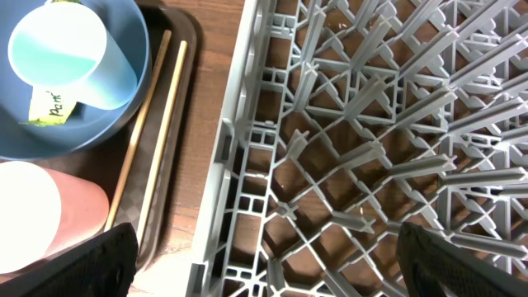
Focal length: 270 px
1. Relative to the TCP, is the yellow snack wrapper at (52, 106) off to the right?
No
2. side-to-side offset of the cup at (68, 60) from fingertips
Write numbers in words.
Nineteen centimetres to the left
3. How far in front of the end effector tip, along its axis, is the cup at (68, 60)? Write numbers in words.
Twenty centimetres
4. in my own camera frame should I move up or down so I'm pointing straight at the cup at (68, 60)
Up
